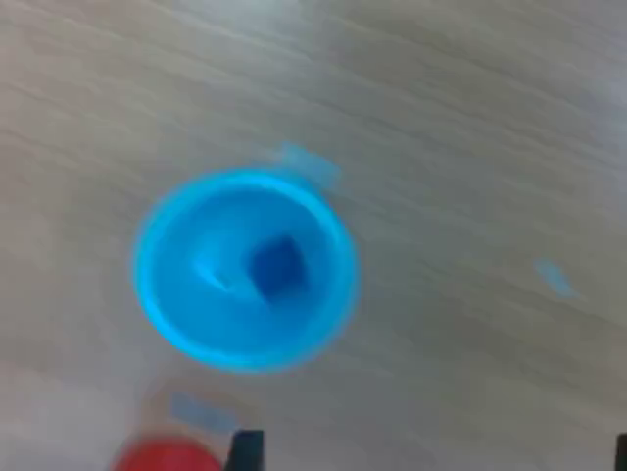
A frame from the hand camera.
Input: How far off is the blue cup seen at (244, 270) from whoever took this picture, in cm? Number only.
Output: 34.5
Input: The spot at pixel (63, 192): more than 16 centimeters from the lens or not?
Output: Yes
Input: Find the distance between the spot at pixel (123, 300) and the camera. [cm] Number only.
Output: 36.3
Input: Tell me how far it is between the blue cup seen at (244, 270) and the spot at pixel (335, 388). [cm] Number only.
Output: 10.0
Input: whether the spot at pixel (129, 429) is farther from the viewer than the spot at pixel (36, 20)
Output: Yes
